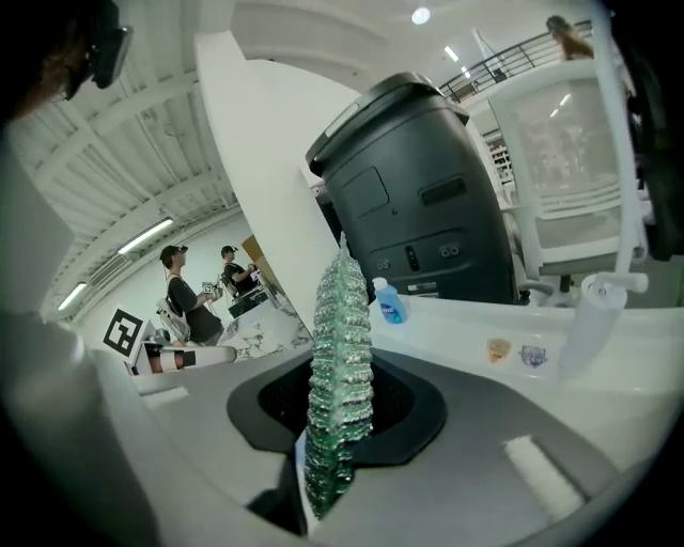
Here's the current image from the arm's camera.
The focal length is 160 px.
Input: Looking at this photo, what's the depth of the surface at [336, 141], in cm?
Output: The surface at [336, 141] sits about 42.8 cm away.
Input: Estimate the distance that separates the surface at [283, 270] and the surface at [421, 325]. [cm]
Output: About 43.3 cm.
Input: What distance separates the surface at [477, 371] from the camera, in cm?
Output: About 16.9 cm from the camera.
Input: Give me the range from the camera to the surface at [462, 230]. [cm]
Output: I'd say 36.8 cm.
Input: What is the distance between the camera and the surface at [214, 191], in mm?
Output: That's 2524 mm.
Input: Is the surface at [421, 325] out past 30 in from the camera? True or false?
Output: false
